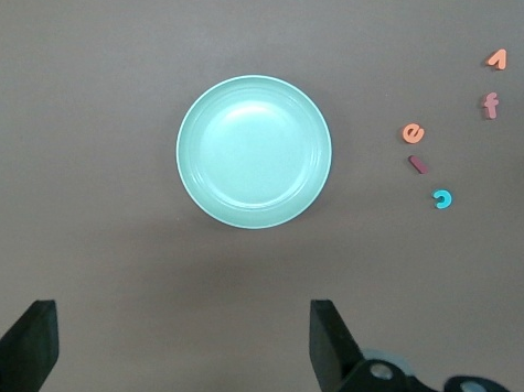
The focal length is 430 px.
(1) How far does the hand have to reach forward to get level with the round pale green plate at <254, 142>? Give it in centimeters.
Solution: 40.3 centimeters
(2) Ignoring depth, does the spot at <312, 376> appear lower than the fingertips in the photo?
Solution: yes
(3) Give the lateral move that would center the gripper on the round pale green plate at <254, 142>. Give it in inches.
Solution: right 2.6 inches
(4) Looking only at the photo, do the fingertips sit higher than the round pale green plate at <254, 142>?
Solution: no
